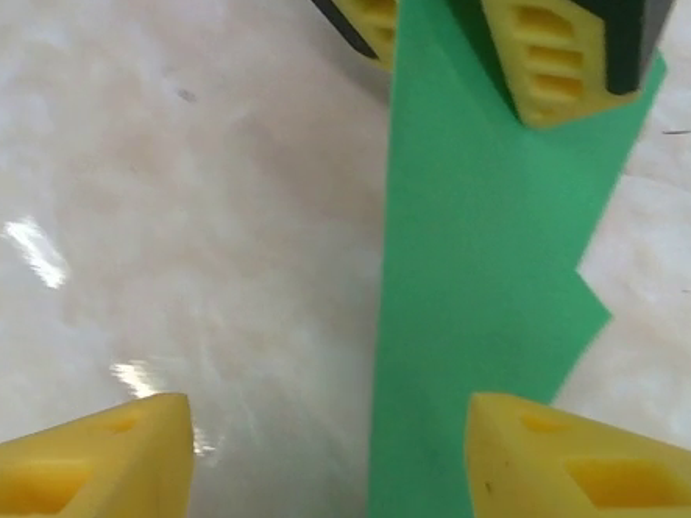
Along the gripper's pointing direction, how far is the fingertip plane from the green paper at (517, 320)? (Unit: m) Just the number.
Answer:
0.050
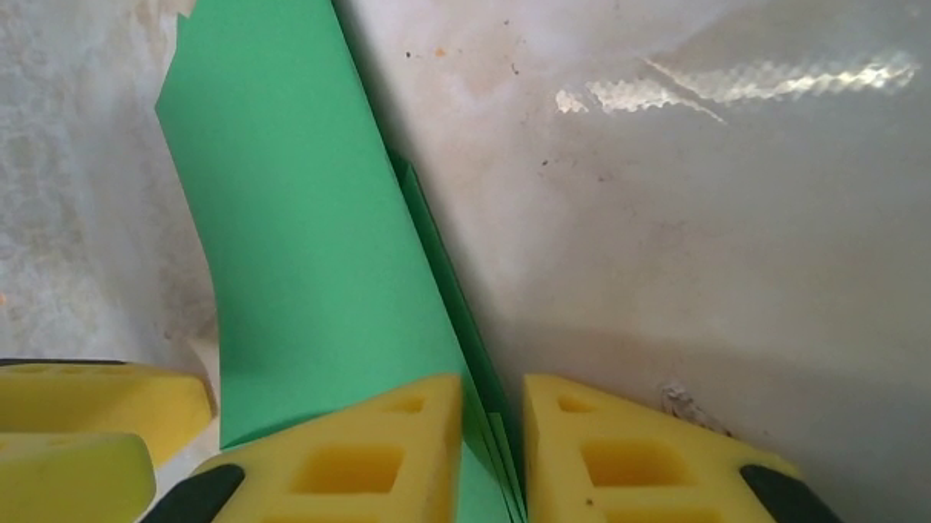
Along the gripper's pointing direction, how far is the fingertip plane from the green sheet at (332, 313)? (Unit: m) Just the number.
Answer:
0.031
